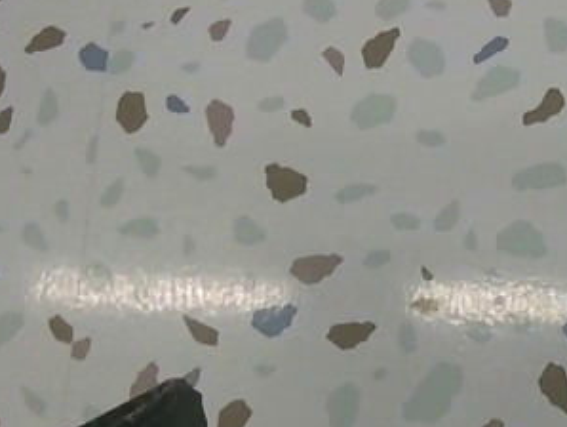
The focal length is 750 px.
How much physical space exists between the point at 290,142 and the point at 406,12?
73 mm

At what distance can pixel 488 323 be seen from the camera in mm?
277

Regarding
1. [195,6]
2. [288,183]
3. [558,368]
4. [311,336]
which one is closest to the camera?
[558,368]

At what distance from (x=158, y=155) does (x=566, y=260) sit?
0.578ft

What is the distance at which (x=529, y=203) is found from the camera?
0.935 ft

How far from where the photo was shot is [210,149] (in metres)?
0.332

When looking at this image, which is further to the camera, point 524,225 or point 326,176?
point 326,176

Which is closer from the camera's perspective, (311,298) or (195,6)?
(311,298)

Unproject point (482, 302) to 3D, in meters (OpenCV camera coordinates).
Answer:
(0.076, 0.034, 0.280)

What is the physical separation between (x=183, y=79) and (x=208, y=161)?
1.56 inches

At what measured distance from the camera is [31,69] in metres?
0.368

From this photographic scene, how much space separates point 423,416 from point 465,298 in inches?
1.90

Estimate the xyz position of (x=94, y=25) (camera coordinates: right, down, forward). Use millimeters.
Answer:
(-82, -82, 365)

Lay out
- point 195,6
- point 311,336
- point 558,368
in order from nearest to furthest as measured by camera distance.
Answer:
1. point 558,368
2. point 311,336
3. point 195,6

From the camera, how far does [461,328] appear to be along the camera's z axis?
0.919 feet

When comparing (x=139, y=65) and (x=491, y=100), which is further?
(x=139, y=65)

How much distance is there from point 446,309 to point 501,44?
0.112 m

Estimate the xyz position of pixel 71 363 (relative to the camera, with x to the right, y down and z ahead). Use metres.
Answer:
(-0.087, 0.063, 0.324)

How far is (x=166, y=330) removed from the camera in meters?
0.316

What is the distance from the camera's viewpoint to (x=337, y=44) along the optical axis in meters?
0.328

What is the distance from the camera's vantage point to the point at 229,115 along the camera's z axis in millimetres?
333

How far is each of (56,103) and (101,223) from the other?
61 millimetres

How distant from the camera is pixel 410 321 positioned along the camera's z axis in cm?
28.7
